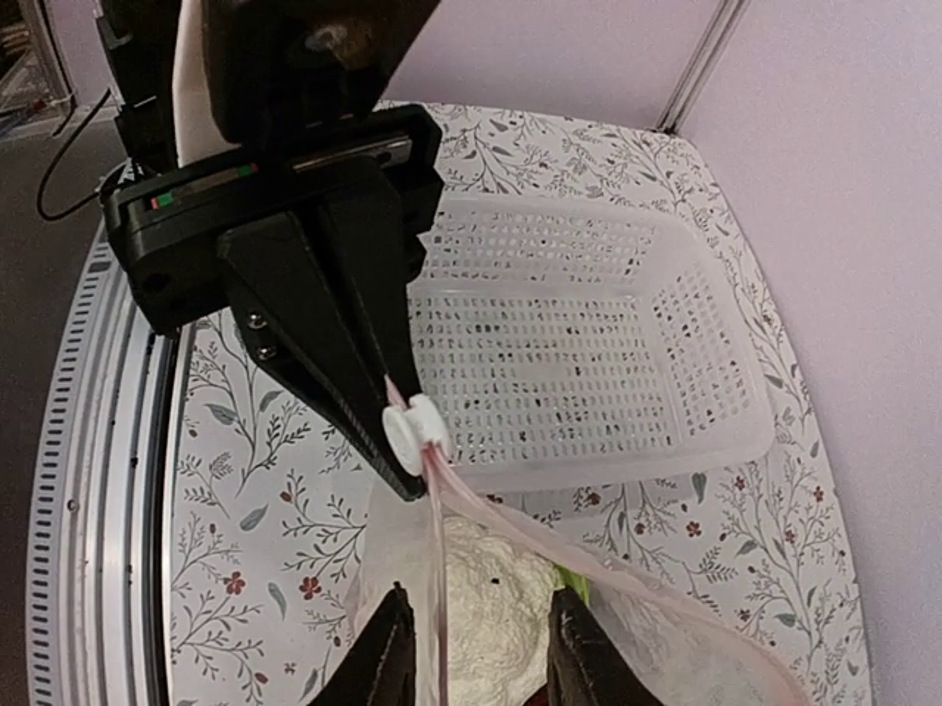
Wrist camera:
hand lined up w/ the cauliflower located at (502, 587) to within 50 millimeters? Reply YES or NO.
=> NO
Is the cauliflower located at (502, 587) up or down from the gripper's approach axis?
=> Shift down.
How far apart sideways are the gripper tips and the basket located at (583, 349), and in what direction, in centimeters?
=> It's 11.4 centimeters to the right.
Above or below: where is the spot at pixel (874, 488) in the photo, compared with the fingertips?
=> In the photo, the spot at pixel (874, 488) is above the fingertips.
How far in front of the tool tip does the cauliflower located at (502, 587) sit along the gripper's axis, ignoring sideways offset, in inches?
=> Estimated 3.3 inches.
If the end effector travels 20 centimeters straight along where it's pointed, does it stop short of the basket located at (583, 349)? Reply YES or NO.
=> YES
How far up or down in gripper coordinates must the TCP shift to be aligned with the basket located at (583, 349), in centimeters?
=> Move the gripper 12.8 centimeters down.
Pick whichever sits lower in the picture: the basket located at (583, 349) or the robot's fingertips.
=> In the picture, the robot's fingertips appear lower than the basket located at (583, 349).
